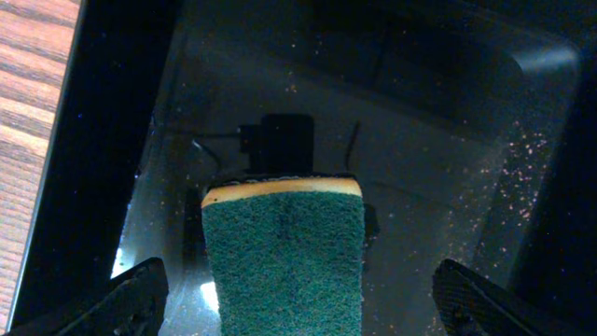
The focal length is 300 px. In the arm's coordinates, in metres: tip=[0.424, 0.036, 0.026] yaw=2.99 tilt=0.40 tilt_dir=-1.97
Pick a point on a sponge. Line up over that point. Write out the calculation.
Sponge: pixel (284, 225)
Where the gripper would land: (296, 271)
Error right in the picture ~ -0.003 m
Error up in the picture ~ 0.016 m
Picture right, in the arm's axes = (cos(yaw), sin(yaw)) = (cos(2.99), sin(2.99)) = (-0.989, 0.151)
Picture up, in the arm's axes = (-sin(yaw), cos(yaw)) = (-0.151, -0.989)
Move = error right * picture right + error up * picture up = -0.003 * (-0.989, 0.151) + 0.016 * (-0.151, -0.989) = (0.001, -0.016) m
New position = tip + move = (0.424, 0.036) + (0.001, -0.016) = (0.425, 0.020) m
Distance to move = sqrt(0.001**2 + (-0.016)**2) = 0.016 m
Lined up already (within 0.02 m)? 0.016 < 0.02, so yes
